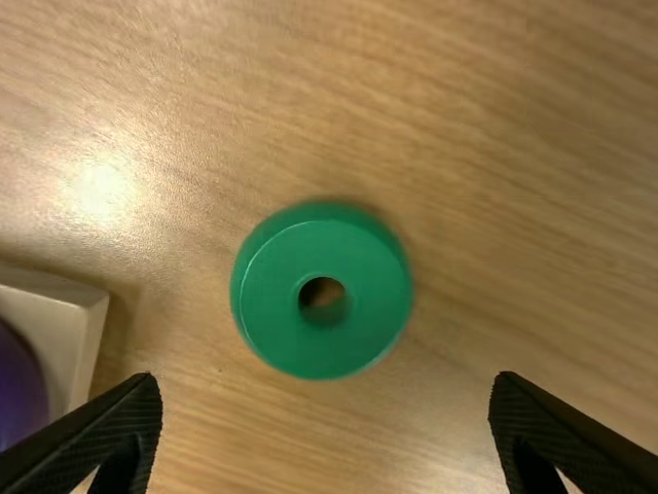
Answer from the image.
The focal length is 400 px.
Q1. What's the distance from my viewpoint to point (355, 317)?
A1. 0.123 meters.

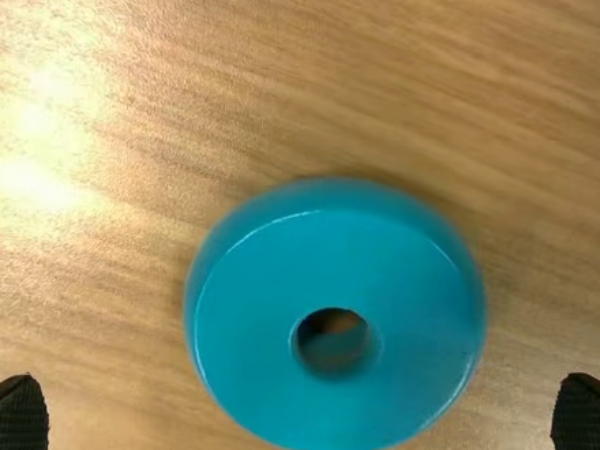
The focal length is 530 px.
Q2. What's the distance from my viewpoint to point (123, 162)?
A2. 0.116 meters.

